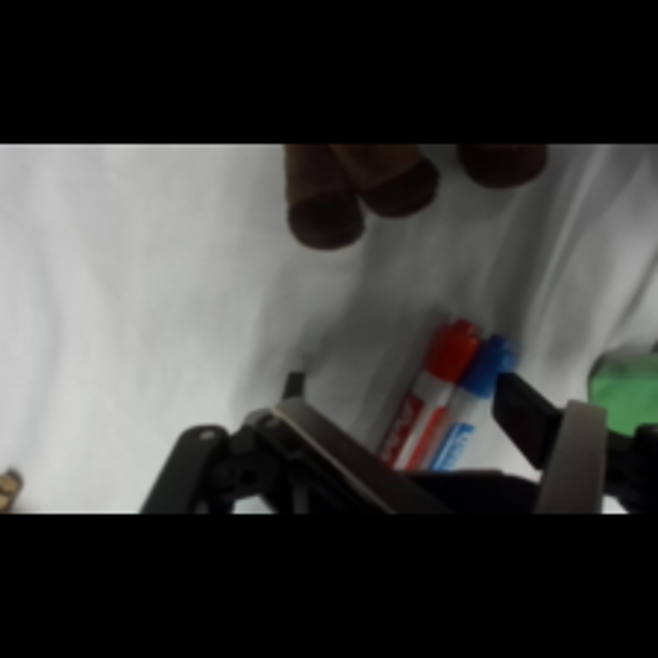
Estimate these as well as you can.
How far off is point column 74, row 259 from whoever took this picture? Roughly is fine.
It's about 15 centimetres away.
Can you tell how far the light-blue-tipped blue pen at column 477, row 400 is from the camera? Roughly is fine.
Depth: 17 centimetres.
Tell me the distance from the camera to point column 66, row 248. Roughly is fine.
The camera is 15 centimetres from point column 66, row 248.
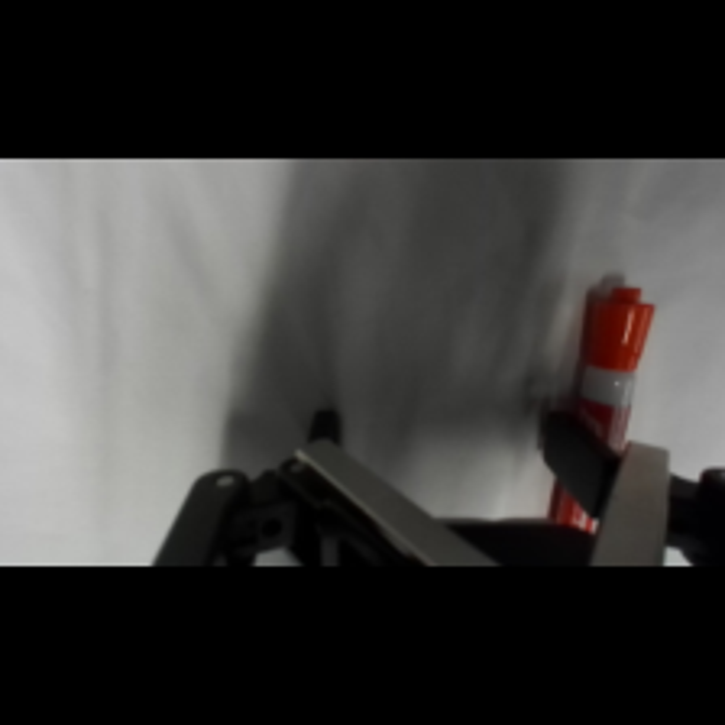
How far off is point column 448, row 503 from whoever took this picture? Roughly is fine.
It's about 16 centimetres away.
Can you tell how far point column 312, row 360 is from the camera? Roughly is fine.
Depth: 14 centimetres.
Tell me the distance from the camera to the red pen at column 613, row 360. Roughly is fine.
The camera is 14 centimetres from the red pen at column 613, row 360.
